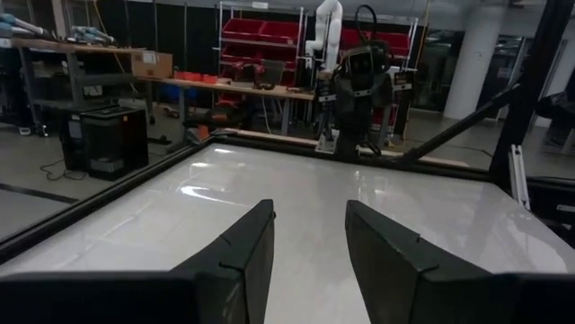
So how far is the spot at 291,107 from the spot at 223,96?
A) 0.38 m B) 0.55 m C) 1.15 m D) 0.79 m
D
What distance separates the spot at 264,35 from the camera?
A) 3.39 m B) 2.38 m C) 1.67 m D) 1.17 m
A
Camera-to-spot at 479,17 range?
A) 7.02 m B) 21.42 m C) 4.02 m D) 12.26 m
C
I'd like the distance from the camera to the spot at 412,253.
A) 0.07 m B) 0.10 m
A
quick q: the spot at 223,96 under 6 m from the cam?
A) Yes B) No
A
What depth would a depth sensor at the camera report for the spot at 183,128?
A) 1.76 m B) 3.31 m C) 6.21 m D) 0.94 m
B
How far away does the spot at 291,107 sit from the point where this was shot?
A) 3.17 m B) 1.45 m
A
